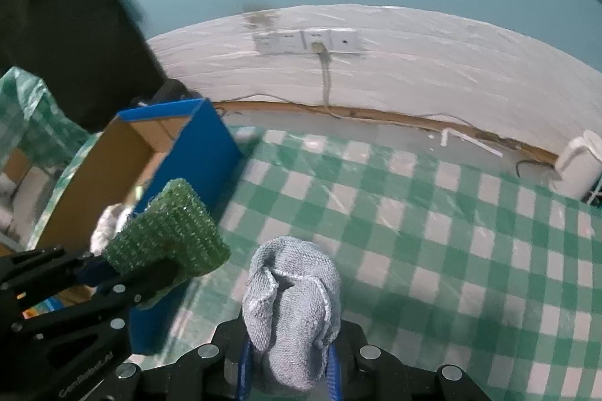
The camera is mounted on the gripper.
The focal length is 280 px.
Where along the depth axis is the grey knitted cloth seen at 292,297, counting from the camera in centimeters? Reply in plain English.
The camera is separated from the grey knitted cloth seen at 292,297 by 9.4 cm.
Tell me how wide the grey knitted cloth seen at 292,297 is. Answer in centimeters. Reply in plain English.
The span of the grey knitted cloth seen at 292,297 from edge to edge is 3.4 cm.
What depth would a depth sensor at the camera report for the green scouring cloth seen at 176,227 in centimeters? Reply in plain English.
The distance from the camera to the green scouring cloth seen at 176,227 is 16.6 cm.
